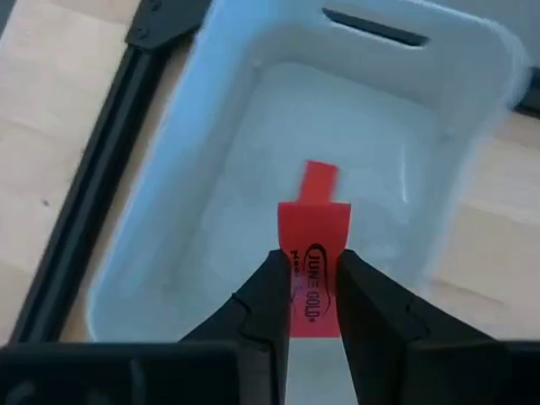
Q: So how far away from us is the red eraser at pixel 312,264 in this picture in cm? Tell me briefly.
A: 10.1 cm or so.
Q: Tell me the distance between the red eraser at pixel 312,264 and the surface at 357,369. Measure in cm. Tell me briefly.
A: Just about 2.9 cm.
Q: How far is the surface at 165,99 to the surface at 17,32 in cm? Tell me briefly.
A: 13.7 cm or so.
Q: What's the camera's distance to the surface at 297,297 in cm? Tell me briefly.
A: About 10.4 cm.
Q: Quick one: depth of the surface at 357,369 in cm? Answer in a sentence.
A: The depth is 8.2 cm.
